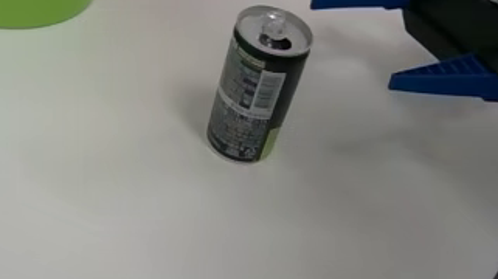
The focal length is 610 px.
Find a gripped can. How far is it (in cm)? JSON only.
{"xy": [264, 64], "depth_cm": 38.8}
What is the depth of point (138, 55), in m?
0.501
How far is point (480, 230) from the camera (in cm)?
47.7
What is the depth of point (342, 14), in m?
0.628
